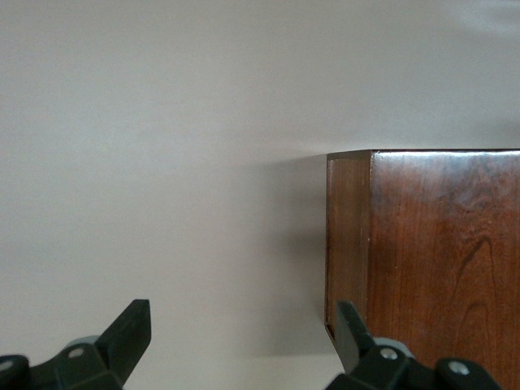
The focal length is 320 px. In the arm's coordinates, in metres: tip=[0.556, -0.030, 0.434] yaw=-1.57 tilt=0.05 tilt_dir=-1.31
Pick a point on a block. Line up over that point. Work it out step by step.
Block: at (423, 223)
Where the gripper would land: (245, 214)
Error right in the picture ≈ 0.229 m
Error up in the picture ≈ 0.009 m, ignoring height (the point only appears below the landing spot because of the viewpoint)
Picture right, in the arm's axes = (cos(yaw), sin(yaw)) = (cos(-1.57), sin(-1.57)) = (0.001, -1.000)
Picture up, in the arm's axes = (-sin(yaw), cos(yaw)) = (1.000, 0.001)
Move = error right × picture right + error up × picture up = 0.229 × (0.001, -1.000) + 0.009 × (1.000, 0.001) = (0.009, -0.229) m
Goal = tip + move = (0.556, -0.030) + (0.009, -0.229) = (0.565, -0.259) m
Distance to move = √(0.009² + (-0.229)²) = 0.229 m
Lined up already (within 0.02 m)? 0.229 ≥ 0.02, so no
